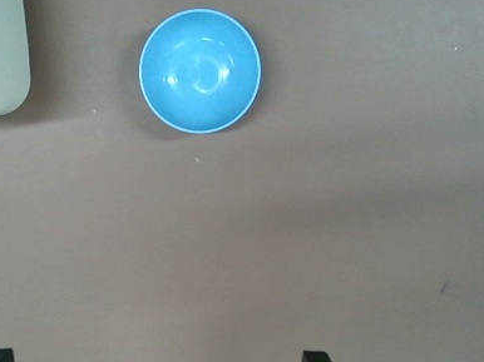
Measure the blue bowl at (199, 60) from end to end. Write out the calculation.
Actual size ≈ 13.9 cm
Opposite edges: (199, 9), (199, 133)
Size in pixels = 133 − 9 = 124 px
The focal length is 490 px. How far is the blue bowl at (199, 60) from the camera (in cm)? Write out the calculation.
Depth = focal length × actual size ÷ size in pixels = 490 × 13.9 ÷ 124 = 54.9 cm
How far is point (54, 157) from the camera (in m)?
0.61
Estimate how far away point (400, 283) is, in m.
0.64
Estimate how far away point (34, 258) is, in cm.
63.1
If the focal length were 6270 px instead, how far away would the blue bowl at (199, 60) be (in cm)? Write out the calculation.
Depth = focal length × actual size ÷ size in pixels = 6270 × 13.9 ÷ 124 = 702.8 cm
